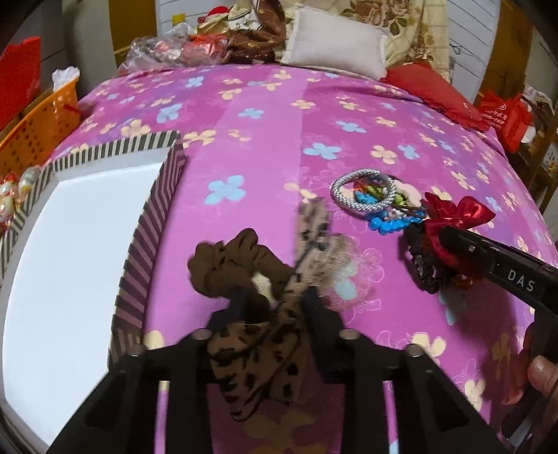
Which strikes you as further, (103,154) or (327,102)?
(327,102)

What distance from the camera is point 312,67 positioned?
2.122ft

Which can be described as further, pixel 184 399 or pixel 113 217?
pixel 113 217

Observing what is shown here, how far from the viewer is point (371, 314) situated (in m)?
0.133

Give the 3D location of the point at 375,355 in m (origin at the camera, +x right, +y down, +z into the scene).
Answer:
(0.033, 0.044, 0.061)

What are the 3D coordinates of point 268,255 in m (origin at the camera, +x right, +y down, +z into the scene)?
(-0.006, 0.018, 0.140)

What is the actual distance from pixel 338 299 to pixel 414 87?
2.442ft

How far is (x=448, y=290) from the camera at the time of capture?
5.68 inches

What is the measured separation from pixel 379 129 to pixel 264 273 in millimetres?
300

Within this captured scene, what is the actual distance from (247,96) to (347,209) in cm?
26.2

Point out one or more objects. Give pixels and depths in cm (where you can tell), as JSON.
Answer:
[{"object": "brown scrunchie", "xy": [233, 264], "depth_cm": 13.8}, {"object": "striped box", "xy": [136, 271], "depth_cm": 11.3}, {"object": "orange basket", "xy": [32, 135]}, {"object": "leopard-print bow", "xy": [254, 358]}]

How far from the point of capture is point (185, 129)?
259 millimetres

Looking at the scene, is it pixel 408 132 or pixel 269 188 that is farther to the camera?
pixel 408 132

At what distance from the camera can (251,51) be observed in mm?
610

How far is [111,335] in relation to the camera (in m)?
0.077

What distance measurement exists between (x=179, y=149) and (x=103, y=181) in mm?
109

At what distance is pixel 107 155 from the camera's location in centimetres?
18.8

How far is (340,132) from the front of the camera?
0.275 m
